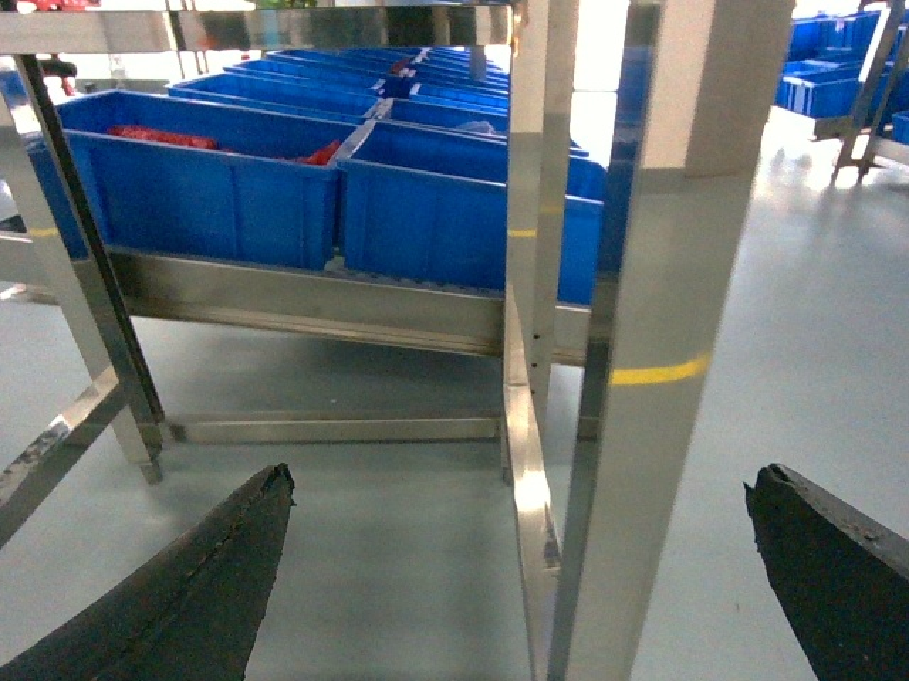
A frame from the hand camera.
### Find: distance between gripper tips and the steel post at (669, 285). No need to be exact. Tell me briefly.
My estimate: 11 centimetres.

